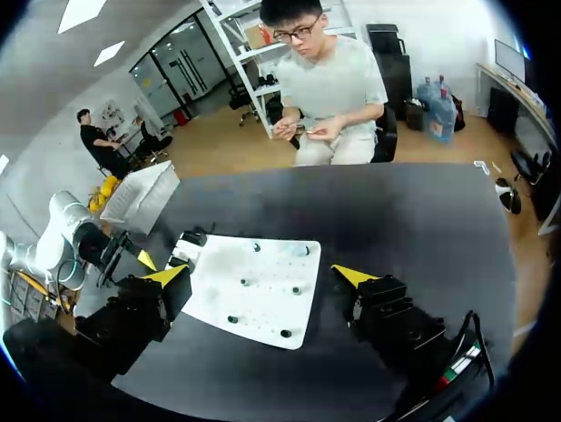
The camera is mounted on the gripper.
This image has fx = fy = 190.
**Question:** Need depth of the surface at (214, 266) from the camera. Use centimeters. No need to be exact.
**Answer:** 31

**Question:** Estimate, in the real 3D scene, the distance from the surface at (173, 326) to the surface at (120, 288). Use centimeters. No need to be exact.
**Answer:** 28

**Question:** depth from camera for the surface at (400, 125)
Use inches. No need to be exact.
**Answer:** 62

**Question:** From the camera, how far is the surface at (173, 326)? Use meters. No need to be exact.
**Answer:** 0.26

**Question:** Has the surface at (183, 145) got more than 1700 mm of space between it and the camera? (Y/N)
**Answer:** Y

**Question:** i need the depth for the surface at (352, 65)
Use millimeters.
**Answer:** 543

